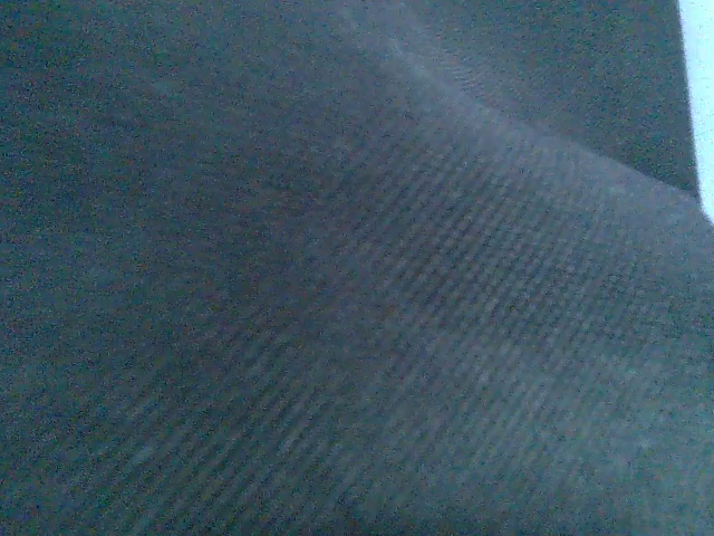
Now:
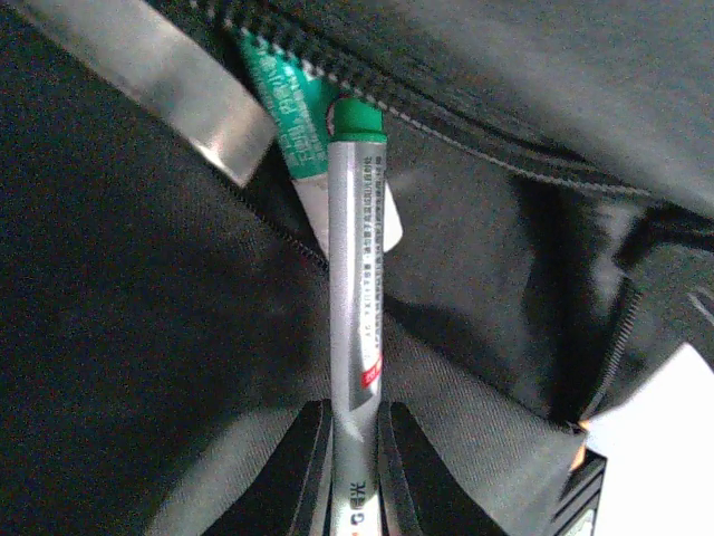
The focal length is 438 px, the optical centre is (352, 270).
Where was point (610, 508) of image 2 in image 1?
out of view
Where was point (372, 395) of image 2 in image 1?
moved
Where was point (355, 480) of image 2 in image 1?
out of view
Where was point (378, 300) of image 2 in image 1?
out of view
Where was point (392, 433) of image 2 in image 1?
on the gripper
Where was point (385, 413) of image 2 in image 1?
on the gripper
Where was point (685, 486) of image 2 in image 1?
out of view
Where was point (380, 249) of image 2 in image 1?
out of view
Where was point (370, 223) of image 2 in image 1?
out of view
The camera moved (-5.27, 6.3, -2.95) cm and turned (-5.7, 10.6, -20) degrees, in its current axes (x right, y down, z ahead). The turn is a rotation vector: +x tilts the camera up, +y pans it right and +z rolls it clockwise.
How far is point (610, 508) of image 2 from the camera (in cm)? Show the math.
Match in image 1: out of view, so can't triangulate
Estimated depth ≈ 58.9 cm
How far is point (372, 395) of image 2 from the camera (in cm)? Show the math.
Match in image 1: it moved, so can't triangulate
Estimated depth ≈ 8.7 cm
